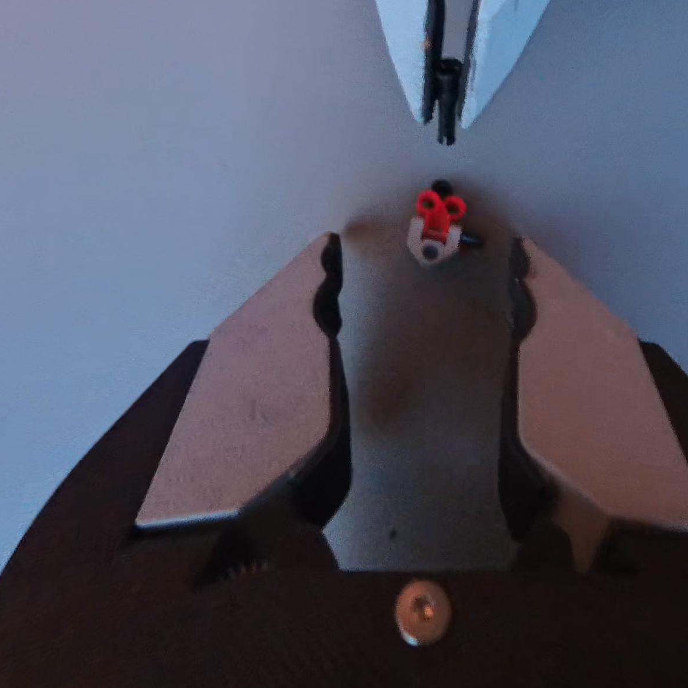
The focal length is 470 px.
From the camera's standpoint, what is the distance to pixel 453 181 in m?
0.157

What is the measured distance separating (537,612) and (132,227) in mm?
156

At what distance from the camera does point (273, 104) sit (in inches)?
6.43

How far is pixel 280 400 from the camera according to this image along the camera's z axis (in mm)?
85

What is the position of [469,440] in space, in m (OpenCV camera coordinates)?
(0.041, 0.029, 0.150)

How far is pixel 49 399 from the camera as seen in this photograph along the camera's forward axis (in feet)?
0.522

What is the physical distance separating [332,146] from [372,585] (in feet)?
0.468

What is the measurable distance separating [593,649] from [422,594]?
18mm

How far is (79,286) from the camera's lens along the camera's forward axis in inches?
6.36

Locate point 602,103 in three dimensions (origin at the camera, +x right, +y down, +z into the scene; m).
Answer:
(0.100, -0.093, 0.156)

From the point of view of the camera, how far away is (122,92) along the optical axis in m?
0.166

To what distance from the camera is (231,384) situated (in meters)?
0.089

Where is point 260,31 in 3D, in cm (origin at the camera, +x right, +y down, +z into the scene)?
(-2.9, -11.5, 16.6)

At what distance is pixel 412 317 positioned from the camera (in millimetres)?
155

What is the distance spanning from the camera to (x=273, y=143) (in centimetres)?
16.2
